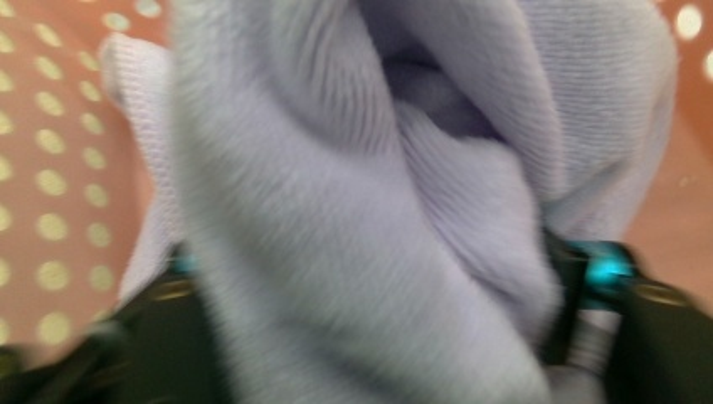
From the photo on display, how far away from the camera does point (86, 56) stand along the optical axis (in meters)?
0.153

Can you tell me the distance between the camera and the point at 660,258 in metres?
0.108

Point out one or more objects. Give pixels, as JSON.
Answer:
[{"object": "pale cloth", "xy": [353, 221]}]

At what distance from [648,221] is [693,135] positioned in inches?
1.19

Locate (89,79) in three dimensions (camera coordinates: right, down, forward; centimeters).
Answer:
(-11.3, -5.2, 15.3)

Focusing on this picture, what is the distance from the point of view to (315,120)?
0.062 m

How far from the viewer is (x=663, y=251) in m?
0.108

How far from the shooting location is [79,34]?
150 mm

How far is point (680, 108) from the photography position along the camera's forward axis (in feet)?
0.356

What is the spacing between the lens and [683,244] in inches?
4.27

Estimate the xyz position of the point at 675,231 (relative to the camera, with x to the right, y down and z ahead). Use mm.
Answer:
(97, 9, 110)

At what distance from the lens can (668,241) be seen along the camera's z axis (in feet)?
0.358
